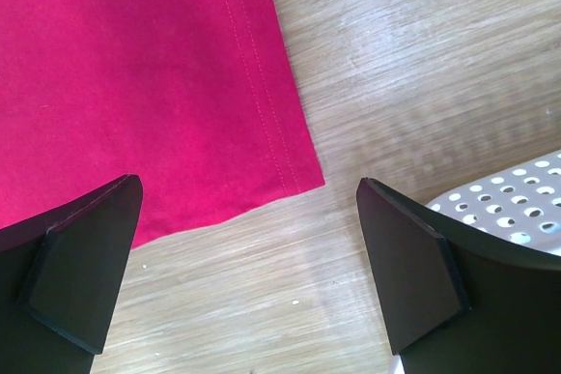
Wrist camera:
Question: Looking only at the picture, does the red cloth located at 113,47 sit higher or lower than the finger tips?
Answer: In the picture, the red cloth located at 113,47 appears higher than the finger tips.

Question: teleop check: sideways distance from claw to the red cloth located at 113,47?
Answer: To line the gripper up with the red cloth located at 113,47, it needs to move 67 mm left.

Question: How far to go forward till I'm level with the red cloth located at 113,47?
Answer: To be level with the red cloth located at 113,47, the gripper must still advance 73 mm.

